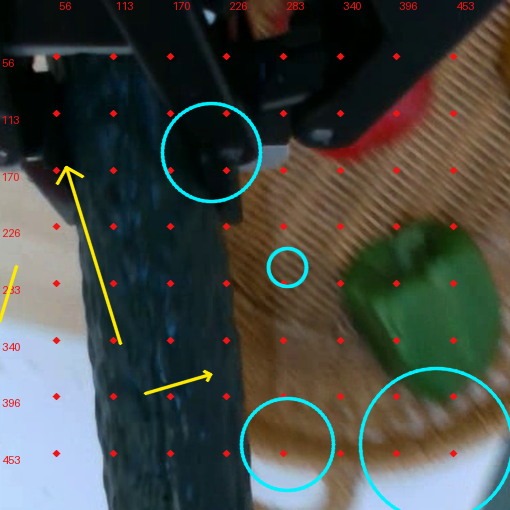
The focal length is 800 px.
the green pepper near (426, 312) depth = 0.383 m
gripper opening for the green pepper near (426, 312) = 0.073 m
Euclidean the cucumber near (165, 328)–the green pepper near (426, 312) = 0.253 m
